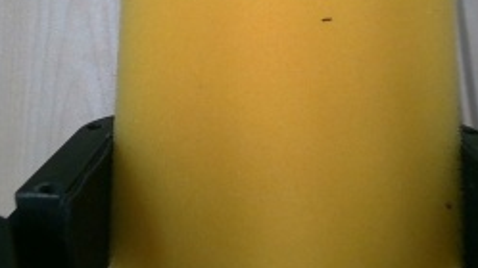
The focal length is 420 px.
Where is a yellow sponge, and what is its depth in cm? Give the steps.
Location: (286, 209)
Edges: (118, 118), (457, 118)
Apparent span = 457 − 118 = 339 px
True span ≈ 6.7 cm
Depth = focal length × true span / apparent span = 420 × 6.7 / 339 = 8.3 cm
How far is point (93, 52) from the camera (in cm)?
17.6
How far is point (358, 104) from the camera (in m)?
0.081
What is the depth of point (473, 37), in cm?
16.5
